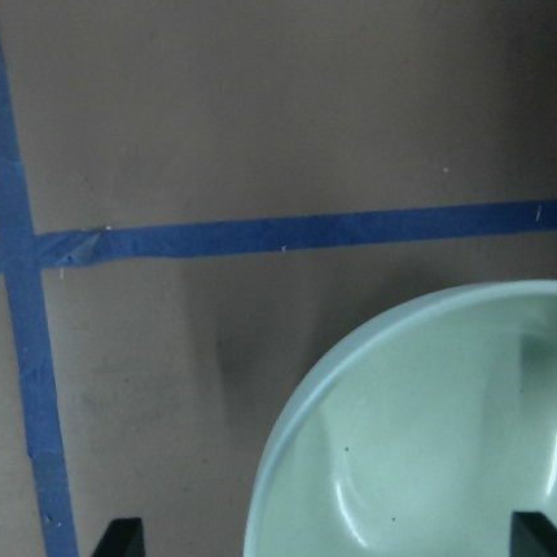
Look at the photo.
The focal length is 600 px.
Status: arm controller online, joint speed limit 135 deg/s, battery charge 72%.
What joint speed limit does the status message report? The reported joint speed limit is 135 deg/s.
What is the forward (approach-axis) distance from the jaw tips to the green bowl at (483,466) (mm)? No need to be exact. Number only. 46
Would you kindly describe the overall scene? A pale, glossy bowl with a light greenish tint occupies the lower right of the view and is only partly visible. It rests on a plain brownish-grey surface on which two strips of blue tape meet towards the left. Two dark gripper tips are visible along the bottom edge.
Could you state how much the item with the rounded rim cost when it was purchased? The purchase price cannot be determined from the photograph.
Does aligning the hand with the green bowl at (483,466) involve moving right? yes
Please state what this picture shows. The picture shows part of a pale green bowl on a dull brownish-grey surface marked with strips of blue tape, with dark gripper tips at the bottom edge.
